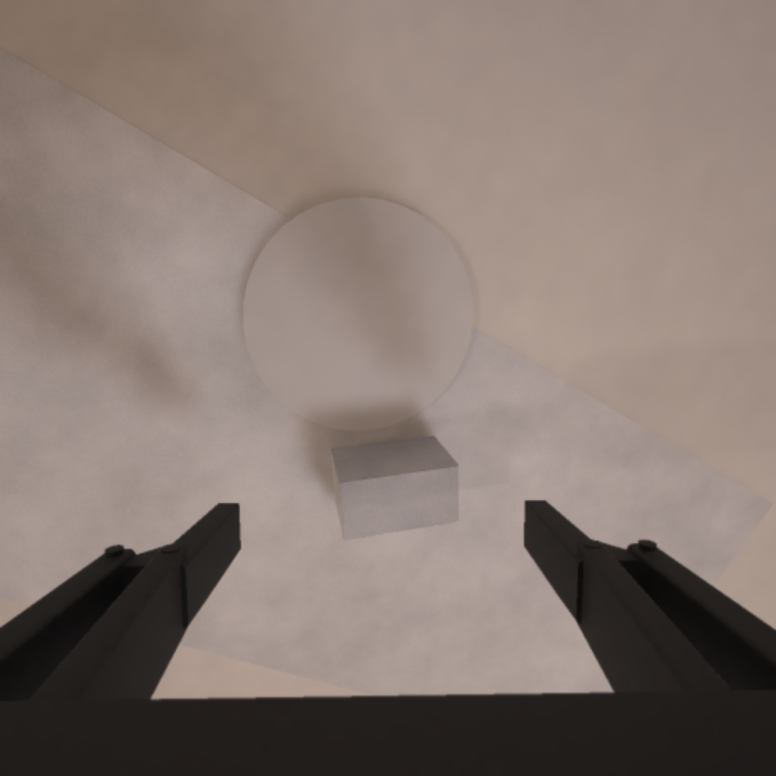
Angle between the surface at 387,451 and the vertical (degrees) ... 0
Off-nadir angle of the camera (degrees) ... 20
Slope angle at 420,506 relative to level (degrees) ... 0
